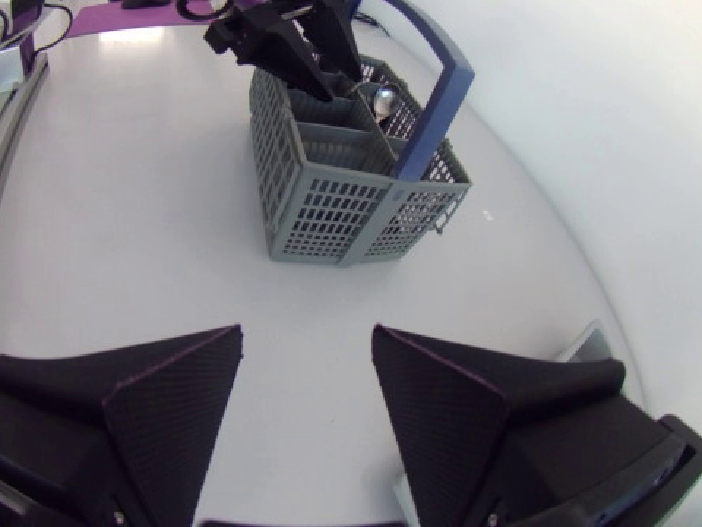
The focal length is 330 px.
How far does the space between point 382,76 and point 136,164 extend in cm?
29.0

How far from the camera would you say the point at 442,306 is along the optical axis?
0.337 m

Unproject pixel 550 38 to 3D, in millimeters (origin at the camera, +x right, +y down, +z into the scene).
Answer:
(448, -463, 494)

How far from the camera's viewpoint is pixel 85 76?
1.041 ft

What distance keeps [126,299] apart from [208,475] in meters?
0.147

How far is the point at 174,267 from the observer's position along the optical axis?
9.70 inches

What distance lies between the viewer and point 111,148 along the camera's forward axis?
277 mm

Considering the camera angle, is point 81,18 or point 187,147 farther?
point 81,18

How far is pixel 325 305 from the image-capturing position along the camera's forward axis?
28.6 centimetres

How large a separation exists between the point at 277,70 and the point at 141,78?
30.6 cm

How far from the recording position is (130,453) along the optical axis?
45mm

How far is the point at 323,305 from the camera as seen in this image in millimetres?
285

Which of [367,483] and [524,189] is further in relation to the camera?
[524,189]

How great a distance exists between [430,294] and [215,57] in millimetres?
493

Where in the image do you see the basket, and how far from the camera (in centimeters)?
(347,198), 23.0 centimeters

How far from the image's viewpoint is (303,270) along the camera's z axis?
0.970ft

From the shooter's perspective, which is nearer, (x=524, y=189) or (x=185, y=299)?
(x=185, y=299)

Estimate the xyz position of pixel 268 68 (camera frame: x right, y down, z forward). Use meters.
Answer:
(-0.059, -0.148, 0.215)
